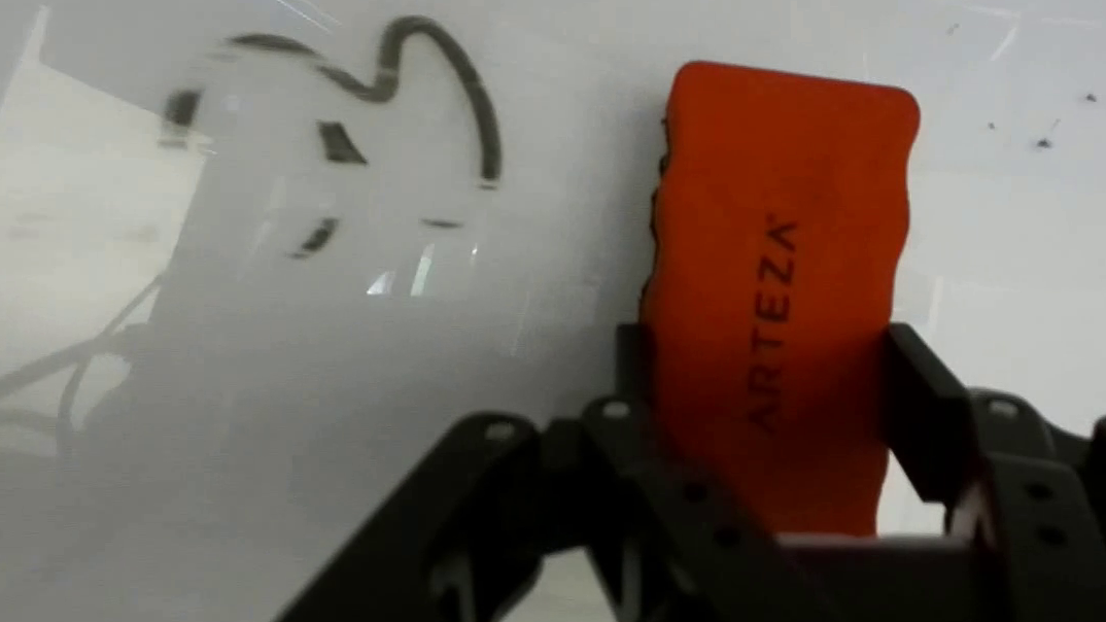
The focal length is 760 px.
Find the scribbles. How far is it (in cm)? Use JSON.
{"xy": [341, 144], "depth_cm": 16.3}
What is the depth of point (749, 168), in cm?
15.5
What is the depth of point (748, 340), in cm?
15.5
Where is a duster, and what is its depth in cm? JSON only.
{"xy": [781, 283], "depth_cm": 15.5}
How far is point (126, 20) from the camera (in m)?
0.148
